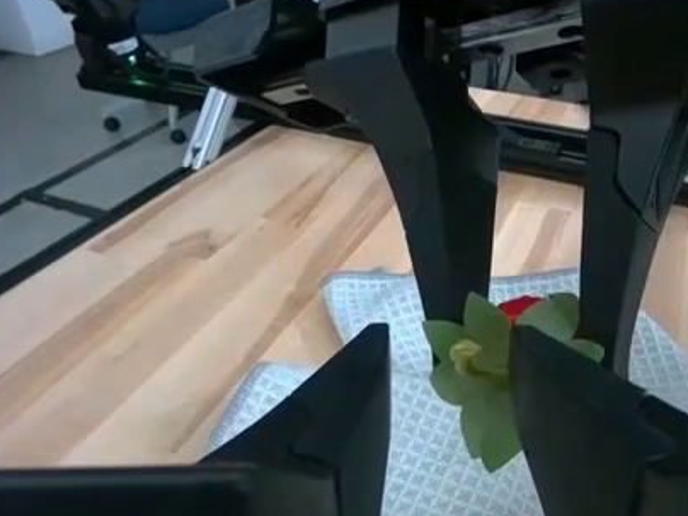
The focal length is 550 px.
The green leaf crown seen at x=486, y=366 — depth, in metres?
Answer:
0.11m
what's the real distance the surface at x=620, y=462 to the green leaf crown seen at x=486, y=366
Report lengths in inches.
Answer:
2in
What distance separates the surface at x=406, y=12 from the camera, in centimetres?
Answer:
13cm
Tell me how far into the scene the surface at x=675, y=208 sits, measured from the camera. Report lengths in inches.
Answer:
16in
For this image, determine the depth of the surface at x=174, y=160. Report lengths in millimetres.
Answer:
2340mm
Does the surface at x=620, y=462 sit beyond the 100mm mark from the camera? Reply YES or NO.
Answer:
NO
